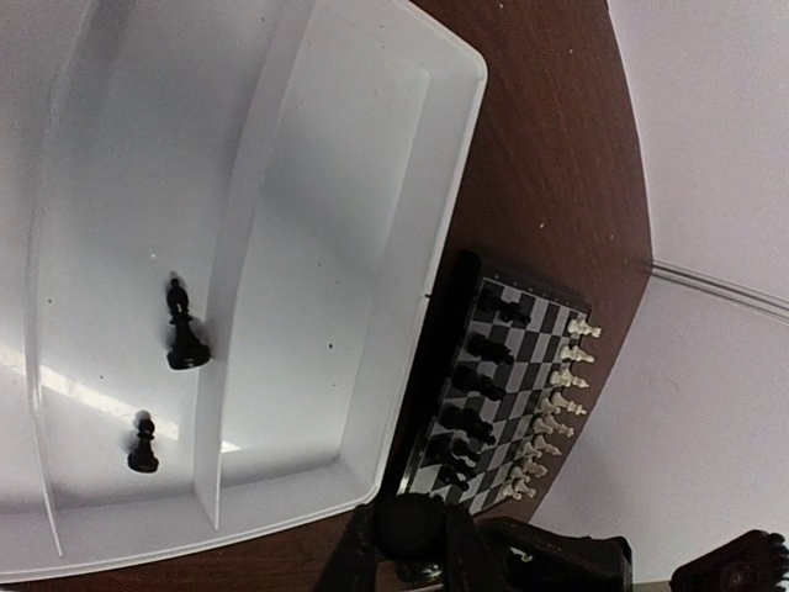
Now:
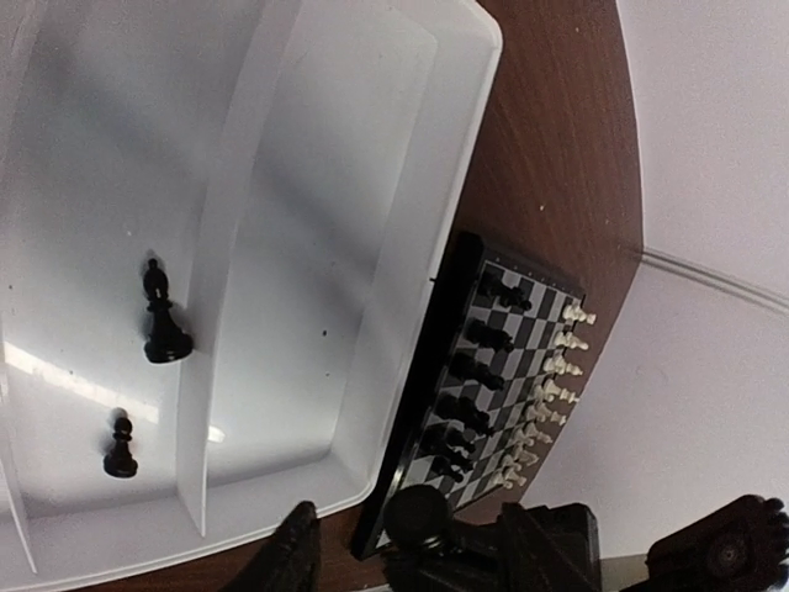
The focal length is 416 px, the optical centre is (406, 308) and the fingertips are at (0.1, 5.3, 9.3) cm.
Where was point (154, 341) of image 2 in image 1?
[176, 350]
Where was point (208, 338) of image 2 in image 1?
[224, 348]
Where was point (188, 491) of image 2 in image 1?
[203, 488]
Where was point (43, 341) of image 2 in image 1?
[77, 349]
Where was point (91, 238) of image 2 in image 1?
[121, 260]
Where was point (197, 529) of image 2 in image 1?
[211, 523]
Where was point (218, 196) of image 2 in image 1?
[232, 223]
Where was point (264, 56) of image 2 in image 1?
[267, 101]
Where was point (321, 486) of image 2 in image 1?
[329, 489]
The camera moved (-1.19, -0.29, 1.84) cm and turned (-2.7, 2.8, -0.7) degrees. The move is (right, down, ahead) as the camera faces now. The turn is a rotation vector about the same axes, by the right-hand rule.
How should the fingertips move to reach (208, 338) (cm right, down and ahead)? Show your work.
In image 1: (224, 348)
Lens distortion: large, but it mostly cancels out here
With the camera's turn undone = (224, 348) rotated by (2.7, -2.8, 0.7) degrees = (200, 327)
Disparity in y = 327 - 338 = -11 px
Pixels from centre = 327 - 308 = 19 px
Depth = (focal length * move down - pixels from centre * move ahead) / disparity = (416 * (-0.29) - 19 * 1.84) / (-11) = (-120.64 - 34.96) / (-11) = -155.6 / (-11) = 14.1 cm
Right of the camera ~ -7.2 cm
Down from the camera ~ 1.1 cm
Offset = (right, down, depth) - fingertips = (-7.2, 1.1, 14.1) - (0.1, 5.3, 9.3) = (-7.3, -4.2, 4.8) cm
If I closed now, would that point be between the fingertips? no
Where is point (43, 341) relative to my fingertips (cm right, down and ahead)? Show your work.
In image 1: (77, 349)
Lens distortion: large, but it mostly cancels out here
With the camera's turn undone = (77, 349) rotated by (2.7, -2.8, 0.7) degrees = (43, 326)
Disparity in y = 326 - 341 = -15 px
Pixels from centre = 326 - 308 = 18 px
Depth = (focal length * move down - pixels from centre * move ahead) / disparity = (416 * (-0.29) - 18 * 1.84) / (-15) = (-120.64 - 33.12) / (-15) = -153.76 / (-15) = 10.3 cm
Right of the camera ~ -12.2 cm
Down from the camera ~ 1.1 cm
Offset = (right, down, depth) - fingertips = (-12.2, 1.1, 10.3) - (0.1, 5.3, 9.3) = (-12.3, -4.2, 1.0) cm
If I closed now, would that point be between the fingertips? no
